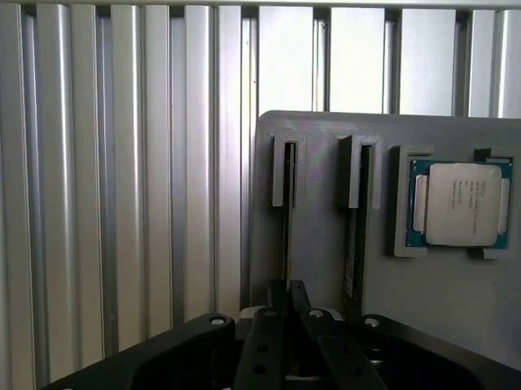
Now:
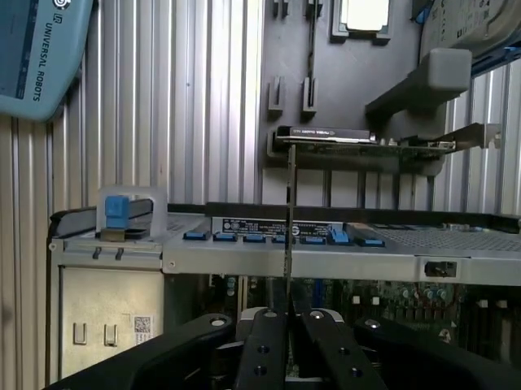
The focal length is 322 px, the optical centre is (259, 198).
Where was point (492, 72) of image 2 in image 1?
out of view
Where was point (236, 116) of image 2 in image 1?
out of view
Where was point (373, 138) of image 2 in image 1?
out of view
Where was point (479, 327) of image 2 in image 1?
out of view
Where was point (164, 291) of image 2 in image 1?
out of view
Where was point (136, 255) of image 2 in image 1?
out of view
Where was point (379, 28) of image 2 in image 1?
[492, 242]
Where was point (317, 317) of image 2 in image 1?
on the gripper
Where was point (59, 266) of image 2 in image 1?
out of view
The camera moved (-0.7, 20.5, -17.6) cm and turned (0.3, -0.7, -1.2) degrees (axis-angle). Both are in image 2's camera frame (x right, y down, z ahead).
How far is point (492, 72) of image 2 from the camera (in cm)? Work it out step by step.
In image 1: out of view, so can't triangulate
Depth ≈ 36.1 cm
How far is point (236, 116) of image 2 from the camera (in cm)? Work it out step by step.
In image 1: out of view, so can't triangulate
Depth ≈ 36.0 cm
